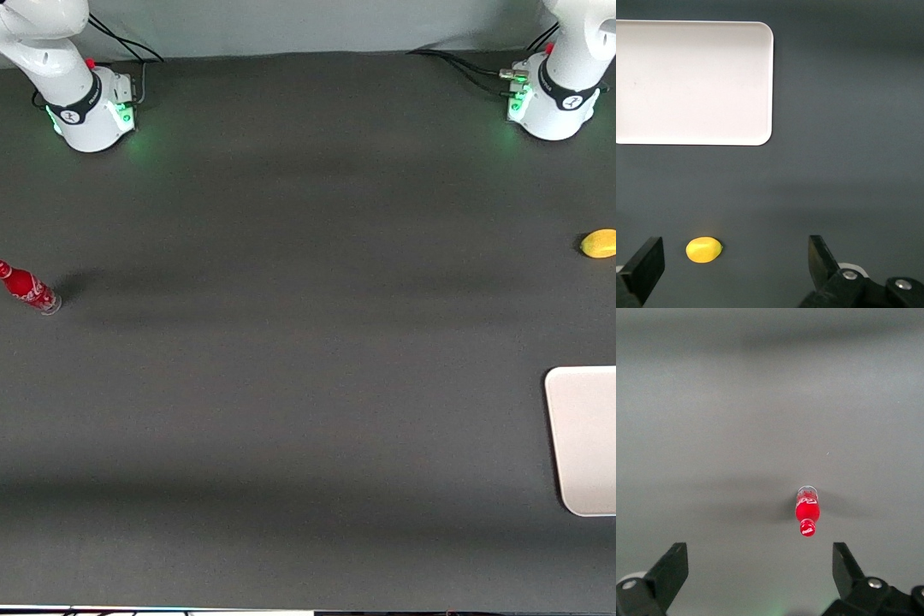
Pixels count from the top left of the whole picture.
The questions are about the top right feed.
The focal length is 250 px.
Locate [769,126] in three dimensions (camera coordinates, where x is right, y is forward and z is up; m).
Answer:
(-0.002, 0.574, 0.062)

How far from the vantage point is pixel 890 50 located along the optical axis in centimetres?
57.2

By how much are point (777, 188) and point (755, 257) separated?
0.611 ft

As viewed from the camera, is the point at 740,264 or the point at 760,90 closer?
the point at 760,90

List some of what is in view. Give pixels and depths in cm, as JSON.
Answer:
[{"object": "whole tray", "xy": [686, 81], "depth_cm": 54.9}]

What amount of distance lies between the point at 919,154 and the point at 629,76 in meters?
0.69

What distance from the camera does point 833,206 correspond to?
0.61 metres

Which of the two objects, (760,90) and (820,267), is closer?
(820,267)

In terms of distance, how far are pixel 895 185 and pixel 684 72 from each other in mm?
560

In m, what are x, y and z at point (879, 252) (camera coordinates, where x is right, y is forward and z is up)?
(0.272, 0.635, -0.246)

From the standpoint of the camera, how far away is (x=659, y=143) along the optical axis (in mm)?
564

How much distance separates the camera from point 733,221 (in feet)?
1.97

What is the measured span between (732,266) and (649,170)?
315 mm

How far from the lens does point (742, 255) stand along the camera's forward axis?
0.61 meters

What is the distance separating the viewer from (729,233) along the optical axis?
0.60 meters

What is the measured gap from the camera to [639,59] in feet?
1.76

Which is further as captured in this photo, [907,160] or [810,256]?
[907,160]

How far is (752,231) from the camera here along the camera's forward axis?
607 millimetres
